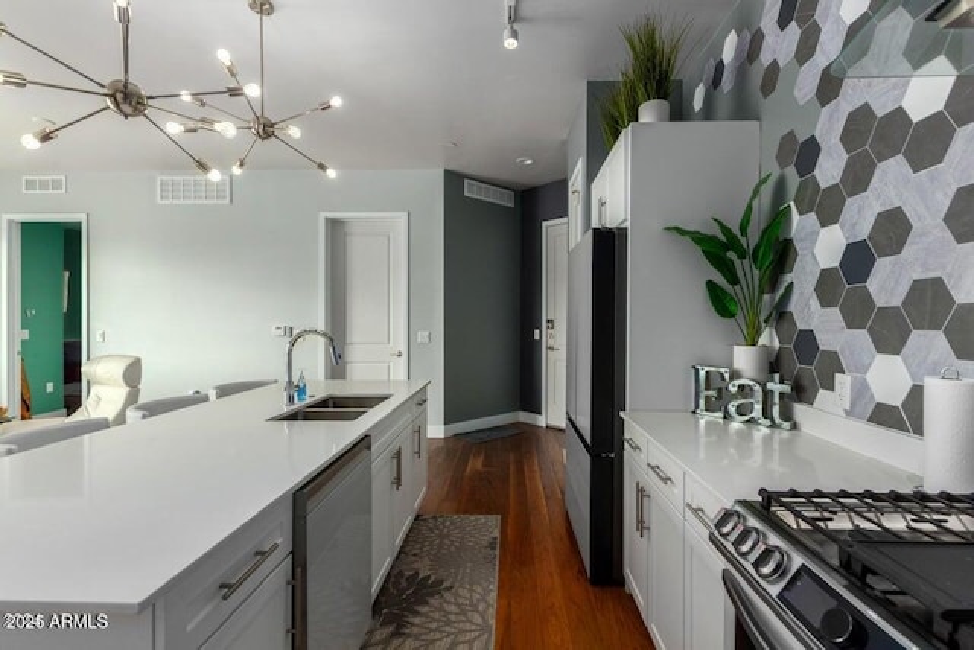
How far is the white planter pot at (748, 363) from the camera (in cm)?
188.9
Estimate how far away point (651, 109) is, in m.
2.170
